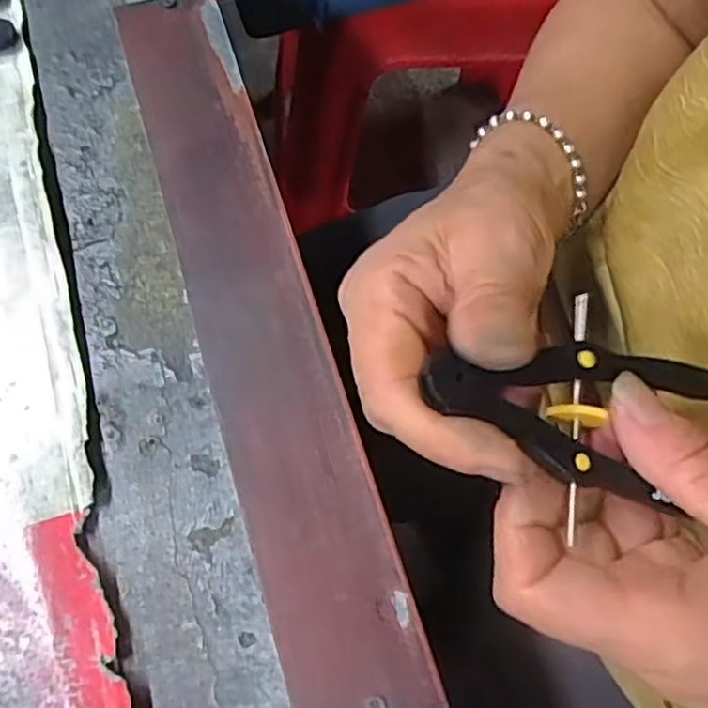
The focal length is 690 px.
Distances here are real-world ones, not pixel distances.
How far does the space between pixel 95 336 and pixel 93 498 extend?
0.07 meters

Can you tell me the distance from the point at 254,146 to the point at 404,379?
0.500ft

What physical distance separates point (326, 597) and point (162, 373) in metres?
0.10

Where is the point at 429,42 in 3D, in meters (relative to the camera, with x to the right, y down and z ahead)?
(0.063, -0.268, 0.603)

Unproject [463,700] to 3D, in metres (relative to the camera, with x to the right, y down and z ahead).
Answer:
(0.061, 0.197, 0.397)

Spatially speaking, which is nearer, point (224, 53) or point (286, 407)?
point (286, 407)

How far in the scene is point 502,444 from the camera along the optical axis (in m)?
0.19

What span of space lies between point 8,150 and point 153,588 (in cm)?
19.4

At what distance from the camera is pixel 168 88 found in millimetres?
310

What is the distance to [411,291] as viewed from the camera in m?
0.21

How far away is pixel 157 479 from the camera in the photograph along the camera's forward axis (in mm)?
256

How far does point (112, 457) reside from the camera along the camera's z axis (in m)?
0.26

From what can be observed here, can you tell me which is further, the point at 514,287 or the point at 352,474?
the point at 352,474

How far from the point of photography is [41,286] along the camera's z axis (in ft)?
0.89

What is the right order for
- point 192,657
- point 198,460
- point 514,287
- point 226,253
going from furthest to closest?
point 226,253 > point 198,460 > point 192,657 > point 514,287

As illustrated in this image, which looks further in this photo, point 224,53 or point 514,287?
point 224,53

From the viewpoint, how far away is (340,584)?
245 millimetres

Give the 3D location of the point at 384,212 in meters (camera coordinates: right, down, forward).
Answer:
(0.018, -0.091, 0.451)

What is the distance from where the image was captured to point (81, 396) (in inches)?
10.23

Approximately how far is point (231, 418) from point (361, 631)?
0.295 feet

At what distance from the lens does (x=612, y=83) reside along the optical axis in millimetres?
314

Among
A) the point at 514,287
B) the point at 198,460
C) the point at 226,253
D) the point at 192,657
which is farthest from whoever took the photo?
the point at 226,253

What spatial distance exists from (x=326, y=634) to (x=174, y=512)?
0.229ft
